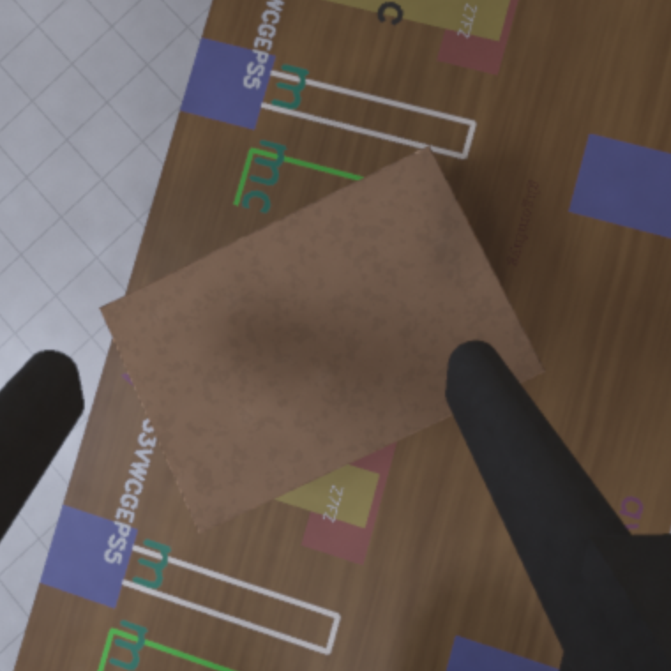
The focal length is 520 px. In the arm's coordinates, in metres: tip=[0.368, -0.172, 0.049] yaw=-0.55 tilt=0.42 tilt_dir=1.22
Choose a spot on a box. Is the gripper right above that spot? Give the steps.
Box: pixel (313, 338)
Where the gripper would land: (283, 361)
Gap right in the picture: about 0.011 m
Gap up in the picture: about 0.008 m
Picture right, in the arm's axes = (cos(yaw), sin(yaw)) = (cos(-0.55), sin(-0.55)) = (0.853, -0.523)
Picture up, in the arm's axes = (-sin(yaw), cos(yaw)) = (0.523, 0.853)
Move = gap right * picture right + gap up * picture up = 0.011 * (0.853, -0.523) + 0.008 * (0.523, 0.853) = (0.014, 0.001) m
Goal = tip + move = (0.368, -0.172) + (0.014, 0.001) = (0.382, -0.171) m
Distance to move = sqrt(0.014^2 + 0.001^2) = 0.014 m
Lined up (within 0.02 m)? 0.014 < 0.02, so yes
